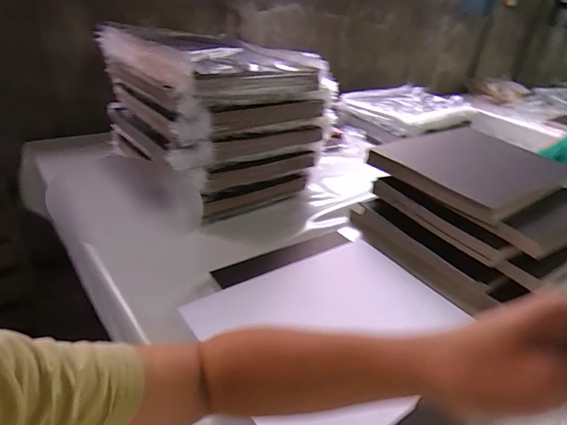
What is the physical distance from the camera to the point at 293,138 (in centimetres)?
107.6

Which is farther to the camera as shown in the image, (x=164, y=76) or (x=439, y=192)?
(x=439, y=192)

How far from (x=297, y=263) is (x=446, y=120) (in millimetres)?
1120

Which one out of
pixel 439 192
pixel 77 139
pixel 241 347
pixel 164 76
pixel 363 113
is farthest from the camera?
pixel 363 113

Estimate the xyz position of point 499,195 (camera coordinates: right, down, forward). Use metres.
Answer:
(0.706, -0.057, 1.268)

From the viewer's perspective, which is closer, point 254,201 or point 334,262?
point 334,262

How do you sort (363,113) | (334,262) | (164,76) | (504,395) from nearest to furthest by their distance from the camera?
(504,395), (164,76), (334,262), (363,113)

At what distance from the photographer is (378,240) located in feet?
3.620

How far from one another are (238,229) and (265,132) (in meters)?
0.276

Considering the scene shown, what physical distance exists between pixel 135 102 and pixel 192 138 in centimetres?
21.9

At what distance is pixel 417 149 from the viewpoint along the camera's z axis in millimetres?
1265

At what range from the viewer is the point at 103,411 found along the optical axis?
239mm

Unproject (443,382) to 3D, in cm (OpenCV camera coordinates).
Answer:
(8.3, 8.8, 20.2)

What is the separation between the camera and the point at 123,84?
102.2 centimetres

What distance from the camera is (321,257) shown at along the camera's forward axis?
908mm

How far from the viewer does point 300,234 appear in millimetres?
1048

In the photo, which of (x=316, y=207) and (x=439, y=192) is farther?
(x=316, y=207)

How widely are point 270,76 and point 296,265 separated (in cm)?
44.7

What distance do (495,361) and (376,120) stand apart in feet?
5.171

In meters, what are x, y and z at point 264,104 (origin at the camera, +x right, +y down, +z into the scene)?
(-0.046, -0.262, 0.945)

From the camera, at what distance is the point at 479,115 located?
70.13 inches

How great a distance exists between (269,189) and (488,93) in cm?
199.1

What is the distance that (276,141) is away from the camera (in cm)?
103.7
